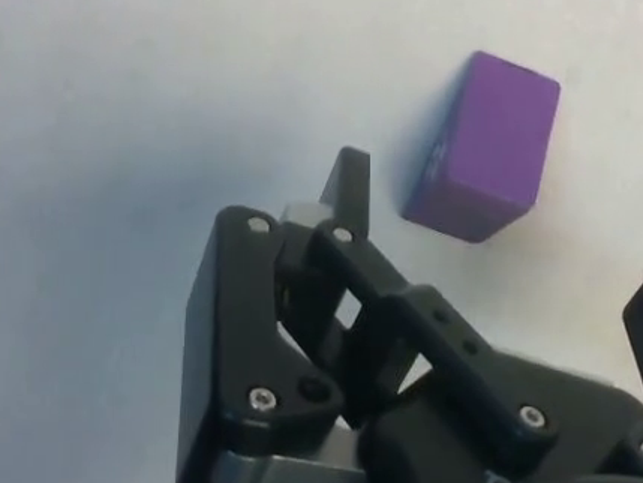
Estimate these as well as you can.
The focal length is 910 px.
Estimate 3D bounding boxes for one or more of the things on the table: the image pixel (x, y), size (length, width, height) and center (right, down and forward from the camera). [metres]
purple block: [484, 171]; [0.055, 0.030, 0.032]; [0.048, -0.023, 0.278] m

